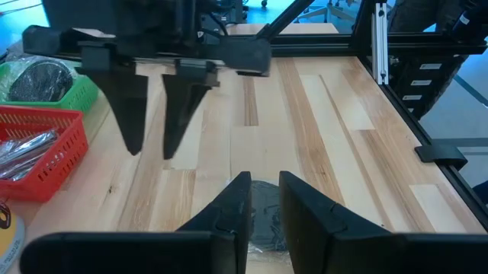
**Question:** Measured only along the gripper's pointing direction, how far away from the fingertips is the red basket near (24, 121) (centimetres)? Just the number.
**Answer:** 22.3

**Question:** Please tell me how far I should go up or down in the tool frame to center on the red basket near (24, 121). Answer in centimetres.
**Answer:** down by 3.5

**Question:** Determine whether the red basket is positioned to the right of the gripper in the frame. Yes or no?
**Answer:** no

